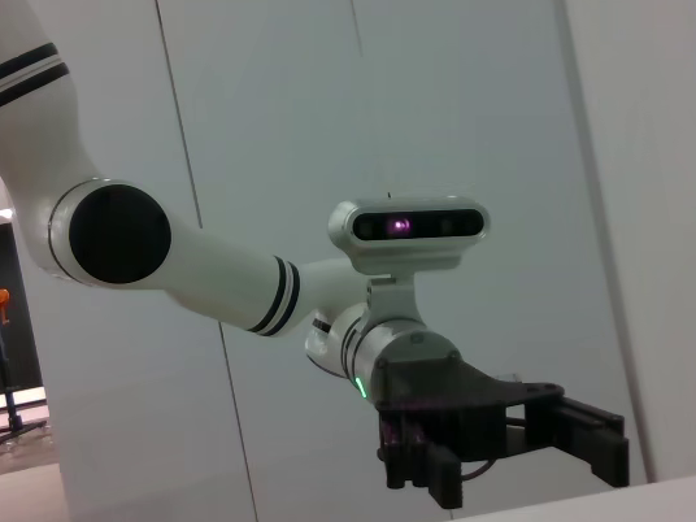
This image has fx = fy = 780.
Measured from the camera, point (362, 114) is 1.49 m away.
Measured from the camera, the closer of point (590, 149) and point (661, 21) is point (661, 21).
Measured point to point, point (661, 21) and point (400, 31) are 0.51 m apart.
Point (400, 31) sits 1.47 m from the camera.
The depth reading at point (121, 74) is 1.51 m.
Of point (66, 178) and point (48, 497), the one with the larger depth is point (48, 497).
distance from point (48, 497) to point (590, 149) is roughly 2.96 m
